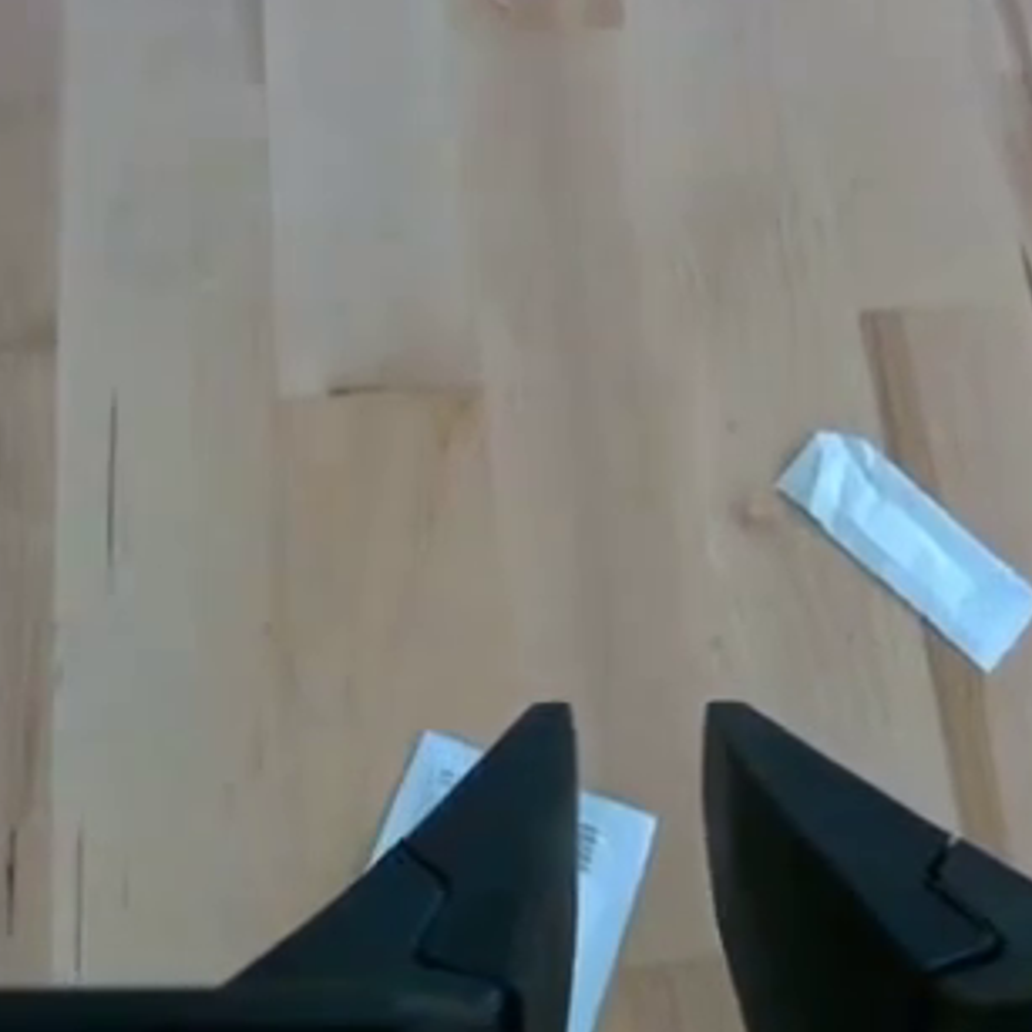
- measured depth of the white strip at column 845, row 482: 24 cm
- the white strip at column 845, row 482 actual length: 6 cm
